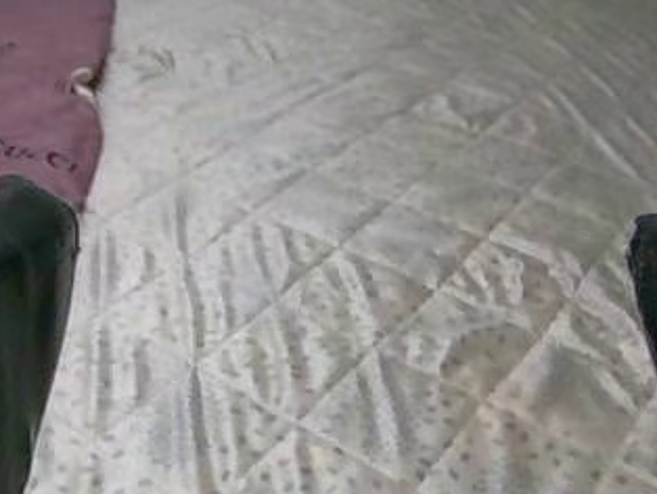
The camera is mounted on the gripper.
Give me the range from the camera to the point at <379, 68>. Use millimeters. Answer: approx. 1066 millimeters
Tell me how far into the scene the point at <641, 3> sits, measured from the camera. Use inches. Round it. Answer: approx. 52 inches
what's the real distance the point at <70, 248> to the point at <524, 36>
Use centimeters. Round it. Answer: approx. 117 centimeters
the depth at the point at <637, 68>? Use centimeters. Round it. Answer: approx. 113 centimeters
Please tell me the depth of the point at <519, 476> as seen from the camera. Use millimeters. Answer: approx. 575 millimeters
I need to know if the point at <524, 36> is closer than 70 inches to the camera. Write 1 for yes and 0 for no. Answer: 1
